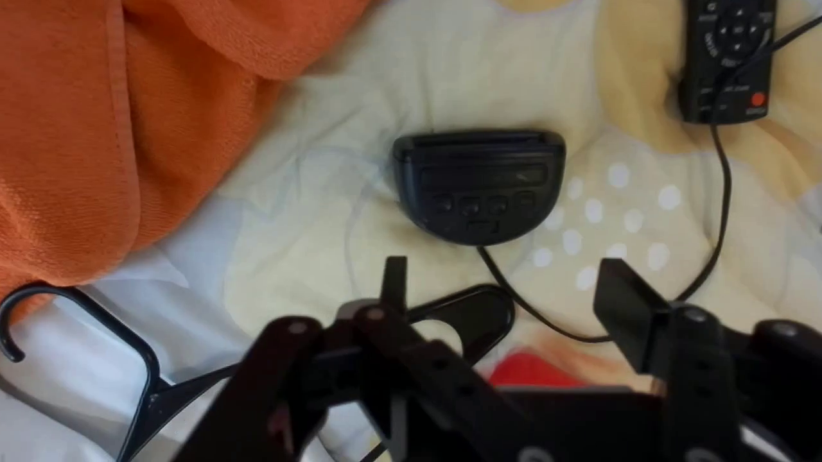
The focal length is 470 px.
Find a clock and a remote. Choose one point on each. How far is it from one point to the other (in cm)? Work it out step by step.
Clock: at (481, 187), depth ≈ 26.5 cm
Remote: at (729, 61), depth ≈ 27.0 cm
Offset across the image ≈ 16.0 cm
Depth offset = 27.0 - 26.5 = 0.5 cm
Distance = sqrt(offset across the image^2 + depth offset^2) = sqrt(16.0^2 + 0.5^2) = 16.0 cm
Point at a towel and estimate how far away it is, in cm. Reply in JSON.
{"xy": [71, 141], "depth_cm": 20.8}
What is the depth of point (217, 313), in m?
0.300
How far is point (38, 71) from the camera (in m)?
0.196
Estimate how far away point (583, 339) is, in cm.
32.0
